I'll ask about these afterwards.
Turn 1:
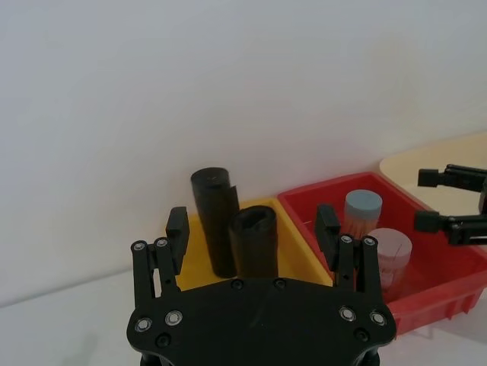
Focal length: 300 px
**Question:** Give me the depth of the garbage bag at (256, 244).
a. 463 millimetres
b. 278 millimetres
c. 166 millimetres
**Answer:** b

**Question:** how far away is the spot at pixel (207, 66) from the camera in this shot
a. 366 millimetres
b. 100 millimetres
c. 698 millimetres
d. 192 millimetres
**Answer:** a

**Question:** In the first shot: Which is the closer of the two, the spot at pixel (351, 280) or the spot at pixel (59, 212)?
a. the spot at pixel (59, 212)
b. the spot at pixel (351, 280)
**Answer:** b

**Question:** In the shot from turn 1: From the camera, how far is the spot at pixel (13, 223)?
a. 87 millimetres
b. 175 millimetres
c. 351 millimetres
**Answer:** c

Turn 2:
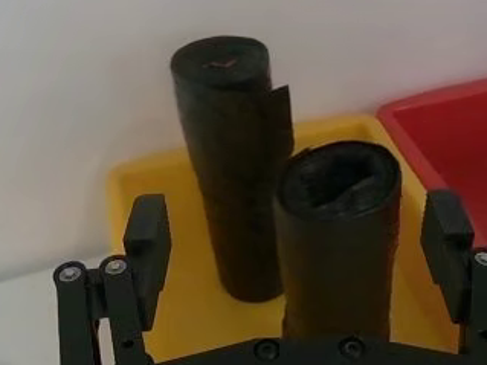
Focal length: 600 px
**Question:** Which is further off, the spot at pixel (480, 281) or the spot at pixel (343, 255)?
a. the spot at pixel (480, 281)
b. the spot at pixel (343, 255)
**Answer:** b

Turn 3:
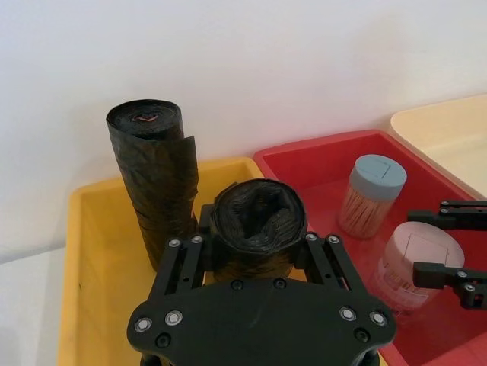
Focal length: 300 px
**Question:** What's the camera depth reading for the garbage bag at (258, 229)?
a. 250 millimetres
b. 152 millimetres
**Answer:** b

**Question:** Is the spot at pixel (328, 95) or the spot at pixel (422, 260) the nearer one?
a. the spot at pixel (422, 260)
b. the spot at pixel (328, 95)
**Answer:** a

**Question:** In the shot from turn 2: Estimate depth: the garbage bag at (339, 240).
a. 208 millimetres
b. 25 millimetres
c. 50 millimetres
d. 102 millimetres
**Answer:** a

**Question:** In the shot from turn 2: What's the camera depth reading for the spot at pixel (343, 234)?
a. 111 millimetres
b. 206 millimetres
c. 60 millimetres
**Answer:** b

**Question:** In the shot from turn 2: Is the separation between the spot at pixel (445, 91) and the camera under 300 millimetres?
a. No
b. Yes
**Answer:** a

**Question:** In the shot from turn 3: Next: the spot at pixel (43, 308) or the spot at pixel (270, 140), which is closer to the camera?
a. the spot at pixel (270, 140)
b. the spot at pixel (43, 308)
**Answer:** b

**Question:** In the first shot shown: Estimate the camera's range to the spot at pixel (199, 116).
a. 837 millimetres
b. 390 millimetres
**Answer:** b

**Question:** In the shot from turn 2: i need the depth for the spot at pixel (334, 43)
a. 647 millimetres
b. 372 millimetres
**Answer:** b

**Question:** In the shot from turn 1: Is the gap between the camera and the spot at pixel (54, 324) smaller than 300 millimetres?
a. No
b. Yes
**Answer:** a

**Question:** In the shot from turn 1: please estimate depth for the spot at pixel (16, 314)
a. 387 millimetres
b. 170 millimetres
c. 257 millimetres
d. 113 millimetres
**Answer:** a

